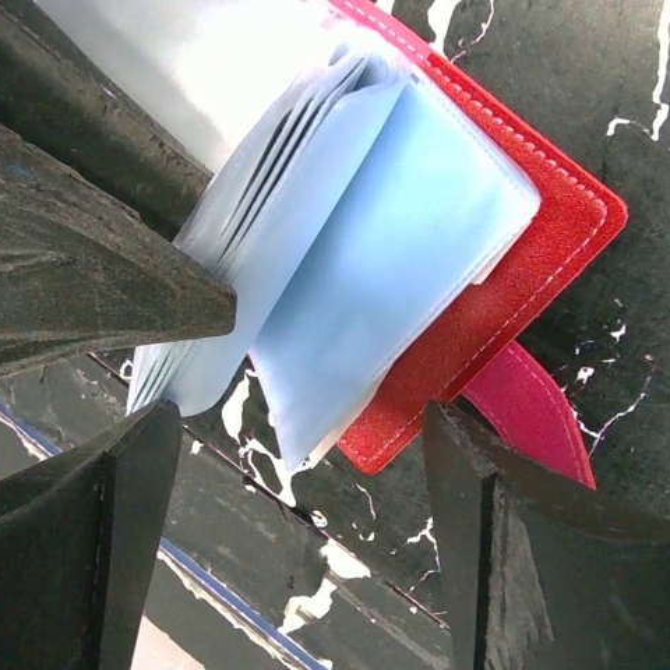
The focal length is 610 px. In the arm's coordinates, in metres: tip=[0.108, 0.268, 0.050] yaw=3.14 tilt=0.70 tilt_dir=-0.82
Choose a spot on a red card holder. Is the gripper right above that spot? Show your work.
Red card holder: at (457, 359)
Going straight down, the gripper lands at: (297, 412)
Offset right in the picture ≈ 0.034 m
Offset up in the picture ≈ 0.016 m
Picture right, in the arm's axes = (cos(yaw), sin(yaw)) = (cos(3.14), sin(3.14)) = (-1.000, 0.002)
Picture up, in the arm's axes = (-sin(yaw), cos(yaw)) = (-0.002, -1.000)
Move = offset right * picture right + offset up * picture up = 0.034 * (-1.000, 0.002) + 0.016 * (-0.002, -1.000) = (-0.034, -0.016) m
Goal = tip + move = (0.108, 0.268) + (-0.034, -0.016) = (0.074, 0.252) m
Length of the move = sqrt((-0.034)^2 + (-0.016)^2) = 0.038 m
Lined up (within 0.02 m)? 0.038 >= 0.02, so no
